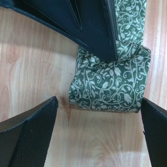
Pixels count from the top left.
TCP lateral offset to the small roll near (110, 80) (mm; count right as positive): +9
